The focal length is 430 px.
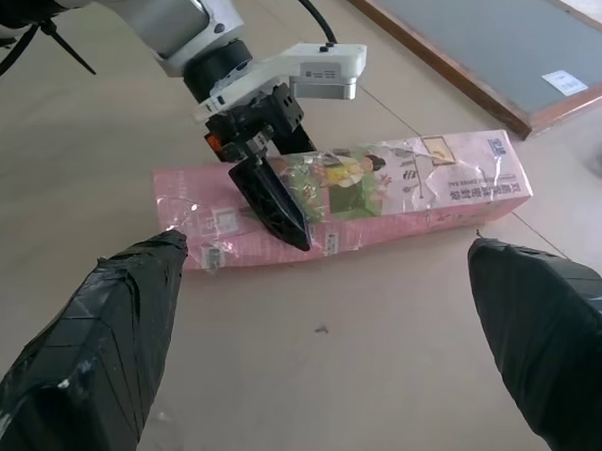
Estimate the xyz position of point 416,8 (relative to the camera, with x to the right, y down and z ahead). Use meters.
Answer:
(0.135, -0.254, 0.494)

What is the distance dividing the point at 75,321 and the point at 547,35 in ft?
1.870

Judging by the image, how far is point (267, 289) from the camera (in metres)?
0.274

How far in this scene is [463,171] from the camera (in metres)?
0.285

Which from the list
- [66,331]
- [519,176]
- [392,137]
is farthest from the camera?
[392,137]

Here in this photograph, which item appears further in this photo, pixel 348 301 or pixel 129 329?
pixel 348 301

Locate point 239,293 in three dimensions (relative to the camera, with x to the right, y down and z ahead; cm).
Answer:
(-3.9, 4.3, 27.0)

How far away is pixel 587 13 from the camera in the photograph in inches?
22.06

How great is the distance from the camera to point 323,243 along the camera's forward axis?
0.883 ft

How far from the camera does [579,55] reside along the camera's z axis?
1.522 feet

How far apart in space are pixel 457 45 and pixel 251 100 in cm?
30.7

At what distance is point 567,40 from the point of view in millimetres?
480

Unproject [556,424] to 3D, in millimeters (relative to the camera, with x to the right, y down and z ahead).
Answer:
(42, 33, 72)

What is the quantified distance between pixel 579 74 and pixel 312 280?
375 mm

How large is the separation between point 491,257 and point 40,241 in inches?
11.14

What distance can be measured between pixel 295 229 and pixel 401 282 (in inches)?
3.42

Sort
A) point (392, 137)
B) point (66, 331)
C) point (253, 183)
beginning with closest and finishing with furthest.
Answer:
point (66, 331) < point (253, 183) < point (392, 137)

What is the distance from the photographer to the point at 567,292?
0.232 ft

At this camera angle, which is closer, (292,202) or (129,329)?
(129,329)

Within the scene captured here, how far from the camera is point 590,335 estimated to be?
0.212 ft

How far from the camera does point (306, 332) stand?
0.260 metres

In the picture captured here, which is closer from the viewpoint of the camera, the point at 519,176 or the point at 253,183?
the point at 253,183

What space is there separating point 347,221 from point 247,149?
76 millimetres
